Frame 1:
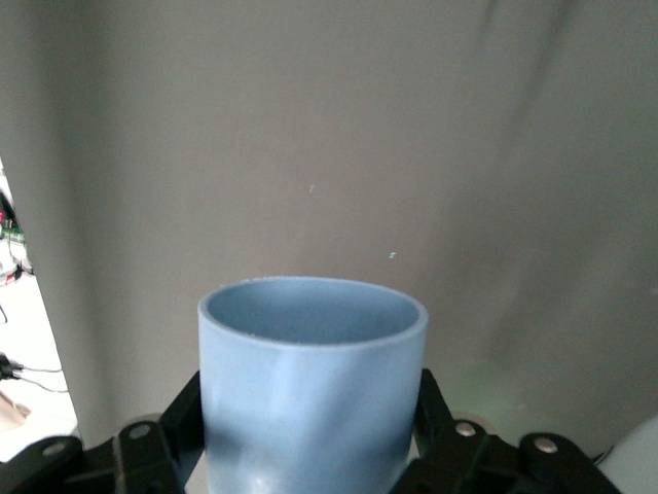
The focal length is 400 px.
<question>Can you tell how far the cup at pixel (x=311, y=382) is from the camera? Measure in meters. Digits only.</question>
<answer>0.100</answer>
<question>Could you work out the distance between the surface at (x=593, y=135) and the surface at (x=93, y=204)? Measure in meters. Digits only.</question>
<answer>0.735</answer>
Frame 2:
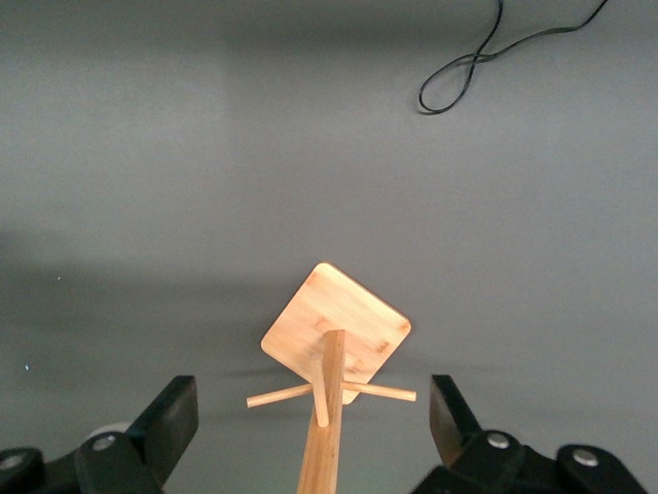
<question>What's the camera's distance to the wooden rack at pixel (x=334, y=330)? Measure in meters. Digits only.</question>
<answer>0.565</answer>
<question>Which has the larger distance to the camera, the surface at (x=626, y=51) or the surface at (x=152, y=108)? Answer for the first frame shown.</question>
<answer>surface at (x=152, y=108)</answer>
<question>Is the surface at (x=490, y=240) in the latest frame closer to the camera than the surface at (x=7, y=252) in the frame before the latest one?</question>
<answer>yep</answer>
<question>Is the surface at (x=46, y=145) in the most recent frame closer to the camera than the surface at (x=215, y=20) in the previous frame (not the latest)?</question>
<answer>nope</answer>
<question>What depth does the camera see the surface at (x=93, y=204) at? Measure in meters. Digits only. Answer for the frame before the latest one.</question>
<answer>0.654</answer>
